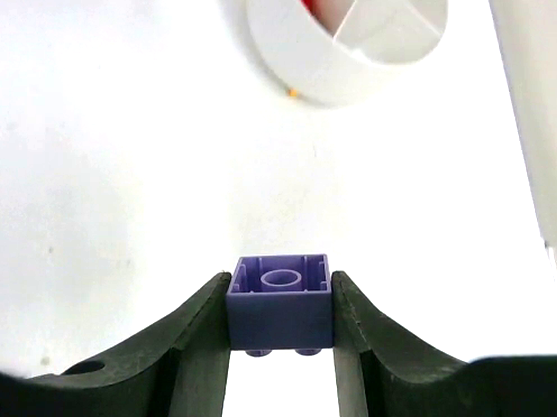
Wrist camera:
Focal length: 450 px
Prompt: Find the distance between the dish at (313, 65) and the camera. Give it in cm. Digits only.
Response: 32.9

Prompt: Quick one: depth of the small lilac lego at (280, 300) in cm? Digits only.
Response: 12.7

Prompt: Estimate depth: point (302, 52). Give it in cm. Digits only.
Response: 32.3

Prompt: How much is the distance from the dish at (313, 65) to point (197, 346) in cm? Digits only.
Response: 27.5

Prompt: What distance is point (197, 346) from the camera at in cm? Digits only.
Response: 9.2

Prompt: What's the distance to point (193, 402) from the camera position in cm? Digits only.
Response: 9.0

